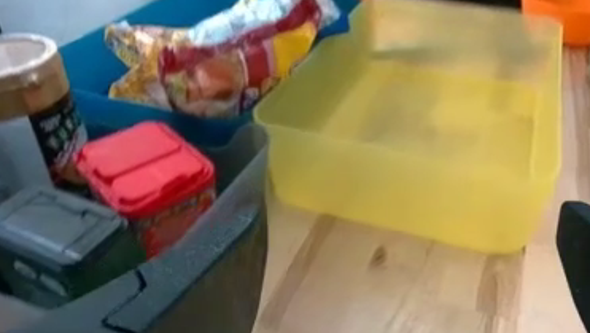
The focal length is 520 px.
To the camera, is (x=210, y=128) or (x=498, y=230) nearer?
(x=498, y=230)

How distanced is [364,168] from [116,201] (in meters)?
0.133

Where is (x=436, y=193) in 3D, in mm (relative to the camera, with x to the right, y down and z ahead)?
(81, 15, 287)

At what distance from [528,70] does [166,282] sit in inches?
18.68

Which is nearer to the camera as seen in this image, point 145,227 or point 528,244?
point 145,227

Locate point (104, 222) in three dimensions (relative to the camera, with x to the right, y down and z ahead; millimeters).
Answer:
(-76, 22, 222)

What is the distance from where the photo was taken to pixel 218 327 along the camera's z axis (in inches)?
3.35

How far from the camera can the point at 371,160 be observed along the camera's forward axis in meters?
0.290

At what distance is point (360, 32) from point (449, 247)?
0.254 m

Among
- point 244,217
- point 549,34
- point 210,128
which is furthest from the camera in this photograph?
point 549,34

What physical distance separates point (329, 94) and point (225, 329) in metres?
0.370

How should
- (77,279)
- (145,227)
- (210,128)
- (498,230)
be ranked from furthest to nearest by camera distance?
(210,128)
(498,230)
(145,227)
(77,279)

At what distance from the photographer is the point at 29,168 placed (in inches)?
11.63

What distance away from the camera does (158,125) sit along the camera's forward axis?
0.282m

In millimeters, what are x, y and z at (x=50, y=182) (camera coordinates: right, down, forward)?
(-133, 8, 305)

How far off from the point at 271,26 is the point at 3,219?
0.174 meters

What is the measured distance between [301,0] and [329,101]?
0.443ft

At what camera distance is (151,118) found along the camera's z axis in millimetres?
331

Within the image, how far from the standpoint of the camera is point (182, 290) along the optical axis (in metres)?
0.073

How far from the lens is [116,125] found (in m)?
0.342

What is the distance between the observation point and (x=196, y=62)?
12.08 inches

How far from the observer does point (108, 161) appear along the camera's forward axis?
0.254 m

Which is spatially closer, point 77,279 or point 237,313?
point 237,313
